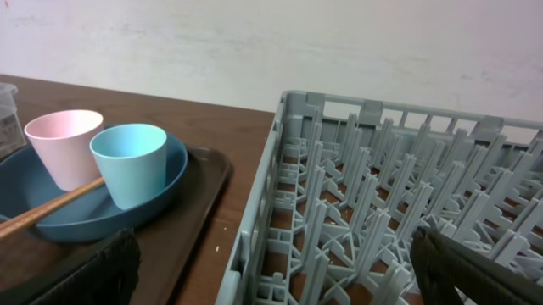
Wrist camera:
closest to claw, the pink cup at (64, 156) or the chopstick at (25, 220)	chopstick
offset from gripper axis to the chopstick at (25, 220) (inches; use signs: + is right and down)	-8, 3
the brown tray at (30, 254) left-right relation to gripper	left
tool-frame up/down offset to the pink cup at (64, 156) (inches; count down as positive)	2
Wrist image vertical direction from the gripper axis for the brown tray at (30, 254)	down
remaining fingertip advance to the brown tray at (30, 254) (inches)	5
